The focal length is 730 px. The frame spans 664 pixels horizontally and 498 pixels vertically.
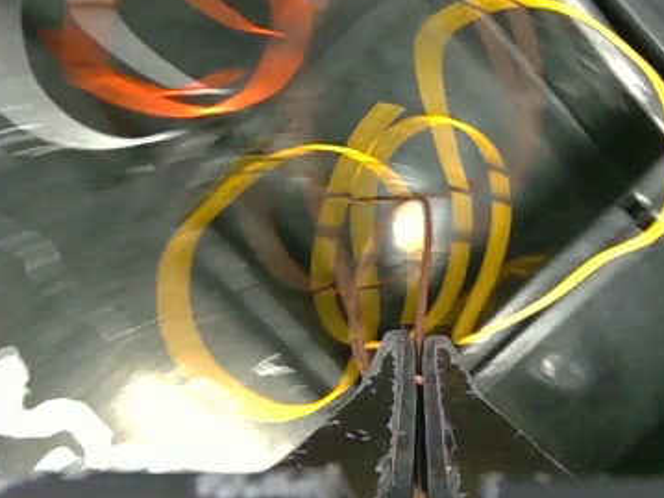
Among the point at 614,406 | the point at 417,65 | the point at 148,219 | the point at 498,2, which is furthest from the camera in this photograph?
the point at 614,406

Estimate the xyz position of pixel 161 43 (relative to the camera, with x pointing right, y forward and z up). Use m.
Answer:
(-0.071, 0.318, 0.087)

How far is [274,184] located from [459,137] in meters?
0.084

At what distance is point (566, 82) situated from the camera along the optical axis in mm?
296

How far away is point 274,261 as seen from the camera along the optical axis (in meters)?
0.322

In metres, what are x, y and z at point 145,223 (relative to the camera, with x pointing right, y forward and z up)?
(-0.069, 0.284, 0.010)

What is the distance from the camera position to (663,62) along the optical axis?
23.6 cm

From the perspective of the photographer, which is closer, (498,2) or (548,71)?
(498,2)

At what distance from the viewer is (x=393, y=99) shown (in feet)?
1.043

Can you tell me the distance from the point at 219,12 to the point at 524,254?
16.9 cm

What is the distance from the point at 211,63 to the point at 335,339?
12.8 centimetres

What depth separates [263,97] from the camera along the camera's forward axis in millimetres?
244

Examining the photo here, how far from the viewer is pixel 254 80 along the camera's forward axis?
24.5 centimetres

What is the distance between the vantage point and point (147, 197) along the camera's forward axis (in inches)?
10.73

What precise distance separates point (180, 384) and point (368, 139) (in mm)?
140

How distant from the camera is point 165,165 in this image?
10.05 inches

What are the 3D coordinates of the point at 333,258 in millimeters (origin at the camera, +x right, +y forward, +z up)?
(2, 327, -4)

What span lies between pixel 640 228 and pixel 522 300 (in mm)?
50

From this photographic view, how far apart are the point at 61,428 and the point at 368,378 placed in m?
0.267

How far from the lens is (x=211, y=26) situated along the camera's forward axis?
1.039 feet

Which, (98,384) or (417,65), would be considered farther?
(98,384)

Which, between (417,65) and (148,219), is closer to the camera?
(148,219)

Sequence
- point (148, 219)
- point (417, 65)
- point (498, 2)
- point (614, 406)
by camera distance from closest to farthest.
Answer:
point (498, 2)
point (148, 219)
point (417, 65)
point (614, 406)
